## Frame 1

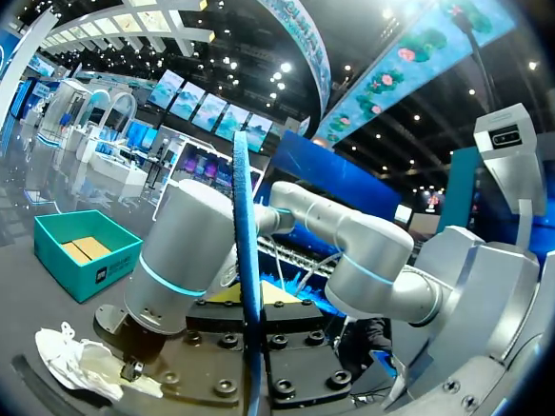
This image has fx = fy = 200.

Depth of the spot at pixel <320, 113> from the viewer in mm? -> 5466 millimetres
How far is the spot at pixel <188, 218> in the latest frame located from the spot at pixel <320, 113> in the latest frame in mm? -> 6141 millimetres
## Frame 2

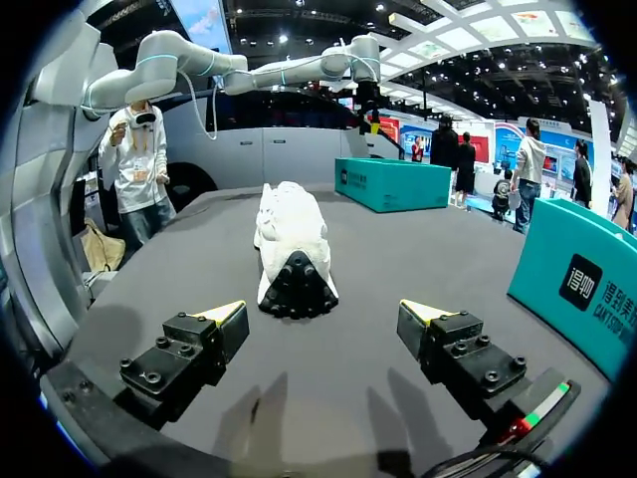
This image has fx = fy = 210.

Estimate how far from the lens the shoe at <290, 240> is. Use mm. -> 194 millimetres
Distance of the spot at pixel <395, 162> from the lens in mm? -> 875 millimetres
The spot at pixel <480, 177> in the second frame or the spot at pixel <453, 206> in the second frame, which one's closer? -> the spot at pixel <453, 206> in the second frame
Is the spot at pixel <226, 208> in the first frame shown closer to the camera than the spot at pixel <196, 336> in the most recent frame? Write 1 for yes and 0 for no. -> 0
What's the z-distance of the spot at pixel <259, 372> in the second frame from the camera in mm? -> 143 millimetres
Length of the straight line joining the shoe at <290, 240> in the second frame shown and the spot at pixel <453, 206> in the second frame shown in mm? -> 701 millimetres
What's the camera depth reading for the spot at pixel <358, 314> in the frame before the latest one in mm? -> 305 millimetres
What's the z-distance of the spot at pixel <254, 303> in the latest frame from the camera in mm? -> 233 millimetres
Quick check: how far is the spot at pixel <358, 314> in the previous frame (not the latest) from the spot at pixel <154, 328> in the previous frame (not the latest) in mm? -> 323 millimetres
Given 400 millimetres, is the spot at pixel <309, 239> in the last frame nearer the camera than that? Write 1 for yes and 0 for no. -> 1
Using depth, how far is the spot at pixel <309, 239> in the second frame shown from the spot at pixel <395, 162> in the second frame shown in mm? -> 820 millimetres
